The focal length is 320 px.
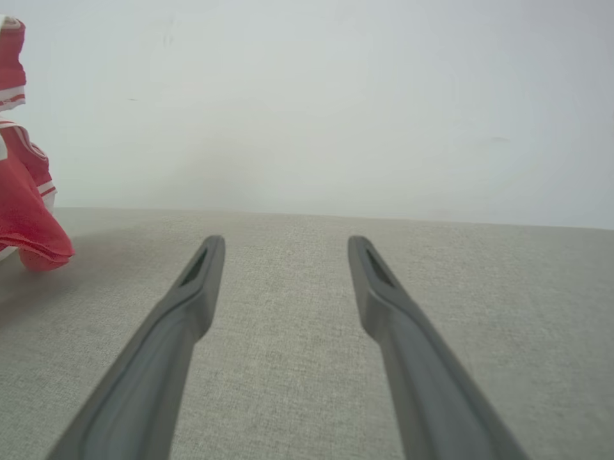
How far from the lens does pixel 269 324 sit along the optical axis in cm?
25.3

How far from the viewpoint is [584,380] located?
20.7cm

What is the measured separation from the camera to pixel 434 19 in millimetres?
444

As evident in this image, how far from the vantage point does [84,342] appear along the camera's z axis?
0.240 m

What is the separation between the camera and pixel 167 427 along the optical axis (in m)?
0.062

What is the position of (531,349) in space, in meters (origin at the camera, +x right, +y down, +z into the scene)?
(0.159, 0.085, 0.229)

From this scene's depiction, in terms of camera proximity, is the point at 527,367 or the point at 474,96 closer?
the point at 527,367

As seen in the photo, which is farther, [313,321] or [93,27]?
[93,27]

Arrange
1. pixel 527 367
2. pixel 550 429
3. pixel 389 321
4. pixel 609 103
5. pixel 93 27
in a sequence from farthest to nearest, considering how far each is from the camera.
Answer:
pixel 93 27, pixel 609 103, pixel 527 367, pixel 550 429, pixel 389 321

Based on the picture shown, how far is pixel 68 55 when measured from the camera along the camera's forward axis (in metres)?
0.555

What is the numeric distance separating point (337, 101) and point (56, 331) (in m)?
0.482

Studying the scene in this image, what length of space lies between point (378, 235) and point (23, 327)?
0.371 meters

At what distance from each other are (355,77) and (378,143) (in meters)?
0.112

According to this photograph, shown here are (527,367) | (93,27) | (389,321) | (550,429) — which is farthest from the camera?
(93,27)

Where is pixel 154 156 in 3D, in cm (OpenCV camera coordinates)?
(-31.7, -15.3, 62.4)

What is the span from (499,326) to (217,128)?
523mm

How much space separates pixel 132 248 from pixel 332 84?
38.8 centimetres

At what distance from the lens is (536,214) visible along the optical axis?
1.792 feet

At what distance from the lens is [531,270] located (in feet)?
1.017

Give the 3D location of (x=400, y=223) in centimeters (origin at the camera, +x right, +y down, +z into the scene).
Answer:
(12.2, -0.9, 42.0)

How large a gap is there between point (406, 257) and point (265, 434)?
219mm

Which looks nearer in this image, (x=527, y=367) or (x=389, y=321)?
(x=389, y=321)

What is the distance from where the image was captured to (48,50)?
557mm
